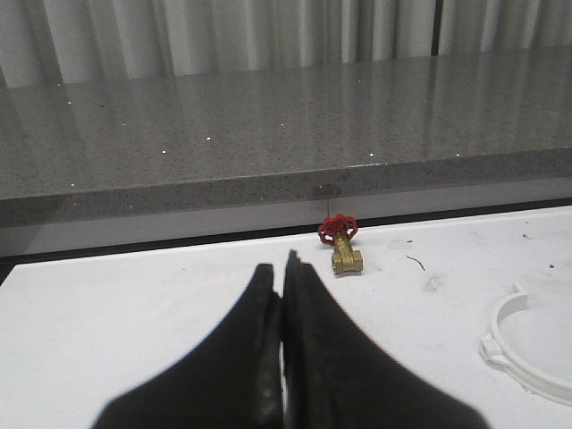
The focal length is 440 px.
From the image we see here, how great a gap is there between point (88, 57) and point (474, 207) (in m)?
0.95

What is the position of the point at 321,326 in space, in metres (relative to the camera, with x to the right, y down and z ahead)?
(0.007, 0.026, 0.086)

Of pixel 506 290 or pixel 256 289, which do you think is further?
pixel 506 290

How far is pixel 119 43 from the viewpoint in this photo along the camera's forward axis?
106.6 centimetres

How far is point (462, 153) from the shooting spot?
1.928 ft

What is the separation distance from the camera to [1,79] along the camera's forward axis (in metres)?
1.09

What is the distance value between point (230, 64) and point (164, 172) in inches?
24.41

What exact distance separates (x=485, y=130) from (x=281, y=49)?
0.63m

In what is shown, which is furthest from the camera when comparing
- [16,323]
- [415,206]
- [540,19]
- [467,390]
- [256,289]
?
[540,19]

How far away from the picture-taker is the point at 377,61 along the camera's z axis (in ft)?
3.77

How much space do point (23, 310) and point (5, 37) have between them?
825 mm

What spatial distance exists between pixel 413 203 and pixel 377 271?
5.34 inches

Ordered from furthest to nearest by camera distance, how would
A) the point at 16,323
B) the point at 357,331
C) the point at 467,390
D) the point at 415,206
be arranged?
1. the point at 415,206
2. the point at 16,323
3. the point at 467,390
4. the point at 357,331

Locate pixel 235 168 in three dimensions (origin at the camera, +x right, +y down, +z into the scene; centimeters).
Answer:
(-6.9, -3.5, 58.7)

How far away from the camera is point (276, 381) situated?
72 millimetres

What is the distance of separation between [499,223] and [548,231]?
59mm

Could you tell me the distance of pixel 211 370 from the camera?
0.228 ft

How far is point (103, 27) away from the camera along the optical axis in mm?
1060

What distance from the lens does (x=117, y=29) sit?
1.05 metres

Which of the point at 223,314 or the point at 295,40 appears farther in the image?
the point at 295,40

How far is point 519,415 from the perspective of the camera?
1.161 ft

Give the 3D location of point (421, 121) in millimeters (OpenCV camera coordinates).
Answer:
(217, -117, 708)

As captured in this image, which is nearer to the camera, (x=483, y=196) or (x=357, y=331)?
(x=357, y=331)
